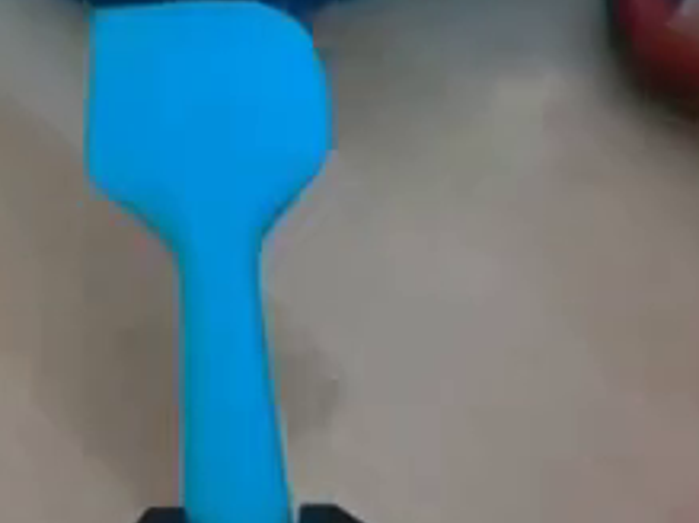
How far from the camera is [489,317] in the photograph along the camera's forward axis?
0.776ft

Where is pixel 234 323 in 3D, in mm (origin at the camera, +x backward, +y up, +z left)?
(-125, -8, 14)

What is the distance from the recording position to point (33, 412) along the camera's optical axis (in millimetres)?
204

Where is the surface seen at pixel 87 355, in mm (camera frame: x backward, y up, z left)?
(-213, -20, 56)

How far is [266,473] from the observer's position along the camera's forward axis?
0.109m

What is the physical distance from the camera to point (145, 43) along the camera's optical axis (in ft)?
0.533

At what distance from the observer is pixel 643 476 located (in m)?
0.212

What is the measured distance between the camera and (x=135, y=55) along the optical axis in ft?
0.524

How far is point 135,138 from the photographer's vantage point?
147 mm

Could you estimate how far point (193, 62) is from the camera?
0.159 metres

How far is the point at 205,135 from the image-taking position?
0.485ft

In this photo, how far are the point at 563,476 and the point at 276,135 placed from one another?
9.9 centimetres

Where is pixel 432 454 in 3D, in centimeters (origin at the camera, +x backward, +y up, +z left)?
(-20.6, -3.8, -1.5)
